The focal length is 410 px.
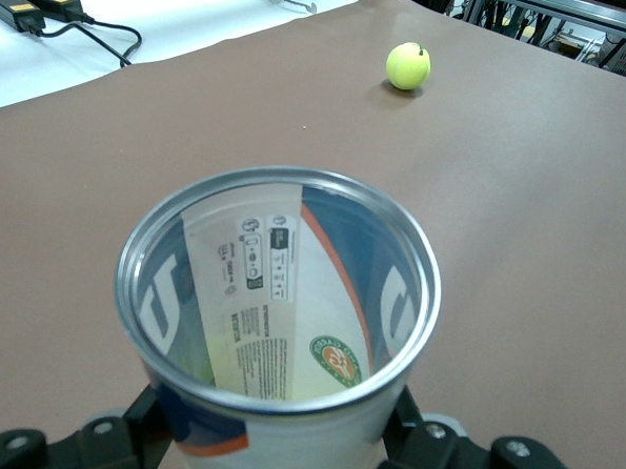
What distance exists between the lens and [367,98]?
0.61 m

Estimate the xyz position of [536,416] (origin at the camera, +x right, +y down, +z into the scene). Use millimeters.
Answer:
(162, 132, 292)

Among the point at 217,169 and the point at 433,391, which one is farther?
the point at 217,169

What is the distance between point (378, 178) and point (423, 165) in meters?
0.07

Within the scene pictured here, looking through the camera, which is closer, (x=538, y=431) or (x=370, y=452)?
(x=370, y=452)

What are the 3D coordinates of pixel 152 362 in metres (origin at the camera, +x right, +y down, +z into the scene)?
(-0.035, 0.028, 0.088)

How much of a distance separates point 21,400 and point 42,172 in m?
0.24

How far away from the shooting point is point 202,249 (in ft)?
0.43

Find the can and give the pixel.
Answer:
[282, 303]

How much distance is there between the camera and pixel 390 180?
47.3cm

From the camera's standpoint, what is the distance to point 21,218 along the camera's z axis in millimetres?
359

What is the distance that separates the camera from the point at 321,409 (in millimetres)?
85

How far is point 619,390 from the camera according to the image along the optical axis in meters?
0.32

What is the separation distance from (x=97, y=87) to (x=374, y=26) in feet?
1.83

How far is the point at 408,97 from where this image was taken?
63.0 cm

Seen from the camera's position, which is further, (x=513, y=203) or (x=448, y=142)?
(x=448, y=142)

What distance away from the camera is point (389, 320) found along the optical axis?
0.428 ft

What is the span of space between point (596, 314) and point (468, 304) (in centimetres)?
12.1
